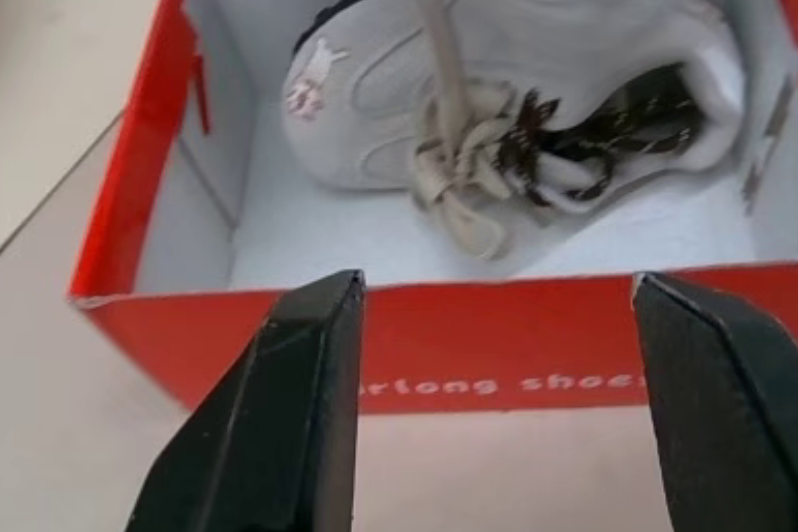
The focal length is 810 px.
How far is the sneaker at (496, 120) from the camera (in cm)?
26.9
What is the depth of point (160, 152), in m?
0.245
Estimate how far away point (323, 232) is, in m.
0.294
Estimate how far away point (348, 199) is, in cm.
30.1
